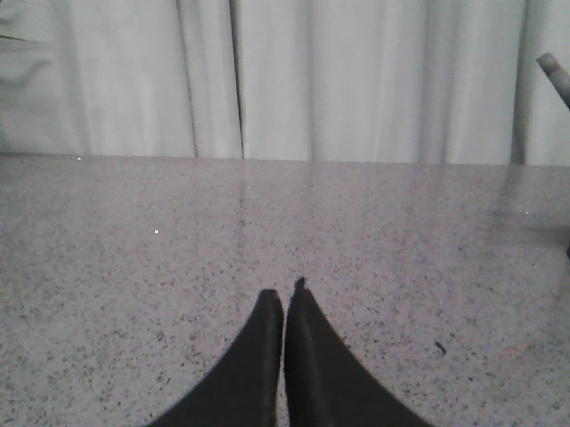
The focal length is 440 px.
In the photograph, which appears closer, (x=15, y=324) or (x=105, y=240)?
(x=15, y=324)

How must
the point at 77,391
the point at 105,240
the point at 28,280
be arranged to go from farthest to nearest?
the point at 105,240 → the point at 28,280 → the point at 77,391

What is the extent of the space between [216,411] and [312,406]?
0.01 metres

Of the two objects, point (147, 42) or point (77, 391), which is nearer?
point (77, 391)

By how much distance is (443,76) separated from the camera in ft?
2.09

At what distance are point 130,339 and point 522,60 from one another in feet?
2.08

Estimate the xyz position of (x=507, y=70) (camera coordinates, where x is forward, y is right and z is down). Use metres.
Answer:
(0.623, 0.311, -0.176)

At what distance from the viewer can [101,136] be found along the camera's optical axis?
0.68 meters

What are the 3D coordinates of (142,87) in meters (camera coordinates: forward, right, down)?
(0.639, -0.207, -0.157)

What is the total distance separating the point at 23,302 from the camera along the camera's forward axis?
30.3 centimetres

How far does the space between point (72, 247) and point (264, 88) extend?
0.35 m

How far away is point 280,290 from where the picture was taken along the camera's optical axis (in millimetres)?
321

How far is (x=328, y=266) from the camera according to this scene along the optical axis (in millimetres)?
355

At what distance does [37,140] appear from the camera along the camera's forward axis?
67.6cm

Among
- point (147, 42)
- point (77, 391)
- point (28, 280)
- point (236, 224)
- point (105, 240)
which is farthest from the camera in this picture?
point (147, 42)

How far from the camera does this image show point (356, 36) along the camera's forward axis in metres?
0.63

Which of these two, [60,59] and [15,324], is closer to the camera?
[15,324]

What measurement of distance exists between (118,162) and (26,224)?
22.8 cm

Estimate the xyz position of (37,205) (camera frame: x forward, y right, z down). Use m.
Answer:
(0.479, -0.268, 0.010)

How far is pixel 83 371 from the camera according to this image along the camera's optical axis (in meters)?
0.24

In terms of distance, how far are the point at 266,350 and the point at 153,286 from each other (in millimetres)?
262

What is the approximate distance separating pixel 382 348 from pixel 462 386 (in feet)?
0.15

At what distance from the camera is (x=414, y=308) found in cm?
30.0
